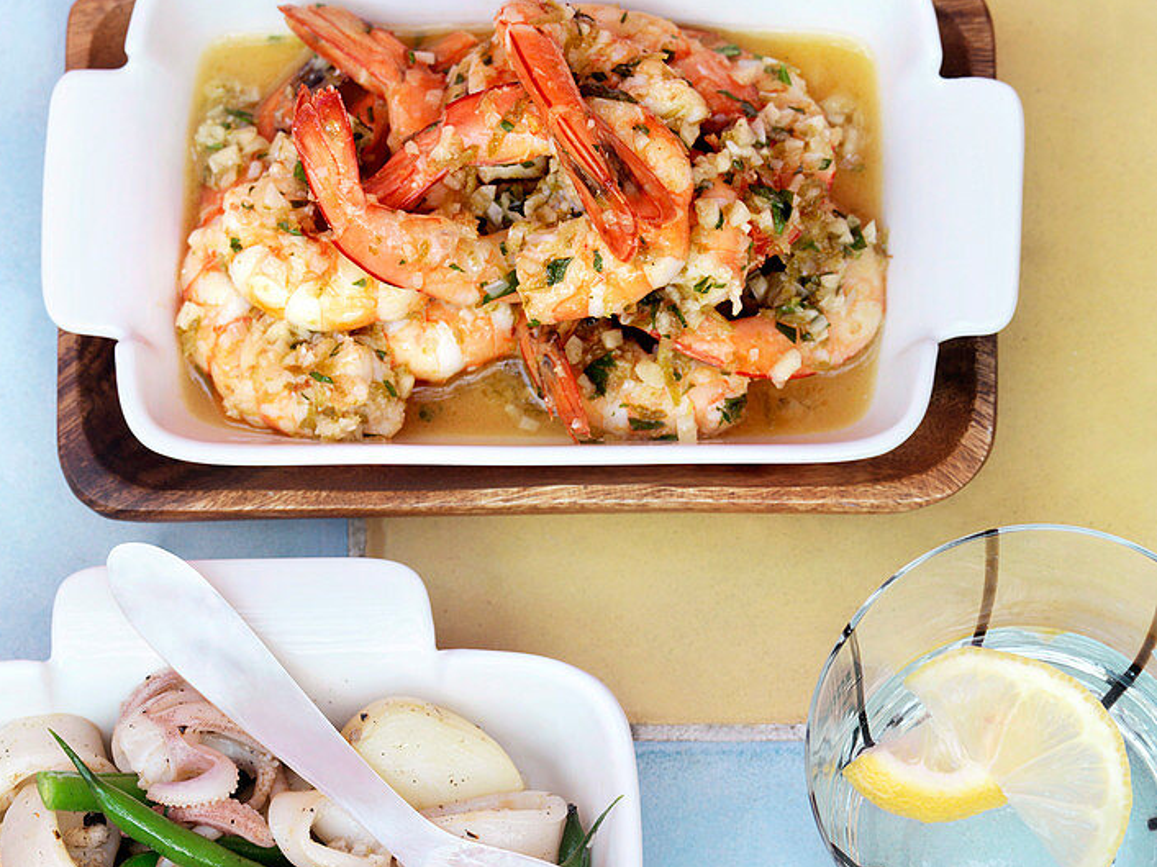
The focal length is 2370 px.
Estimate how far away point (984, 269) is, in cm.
60.7
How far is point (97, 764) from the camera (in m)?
0.596
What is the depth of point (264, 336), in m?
0.624
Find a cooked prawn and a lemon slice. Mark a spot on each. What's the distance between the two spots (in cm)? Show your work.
Cooked prawn: at (567, 123), depth ~ 59.1 cm
Lemon slice: at (1036, 749), depth ~ 58.8 cm
Difference in the image plane ~ 19.5 cm
Depth difference = 59.1 - 58.8 = 0.3 cm
Total distance = sqrt(difference in the image plane**2 + depth difference**2) = sqrt(19.5**2 + 0.3**2) = 19.5 cm
